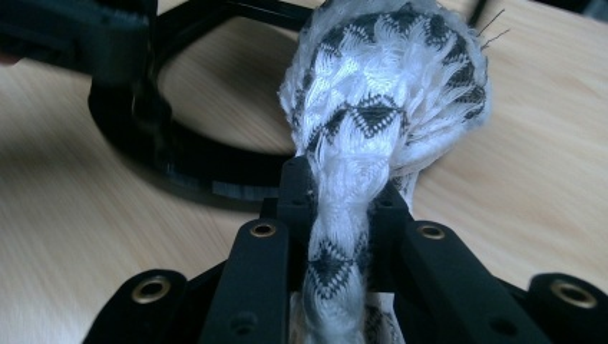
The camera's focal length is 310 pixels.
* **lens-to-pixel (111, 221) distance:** 158mm
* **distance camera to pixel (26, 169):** 176mm
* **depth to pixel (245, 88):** 234mm
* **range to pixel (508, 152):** 204mm
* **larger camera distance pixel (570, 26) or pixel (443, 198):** pixel (570, 26)
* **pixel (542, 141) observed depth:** 214mm
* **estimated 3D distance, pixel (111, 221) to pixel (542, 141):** 273mm
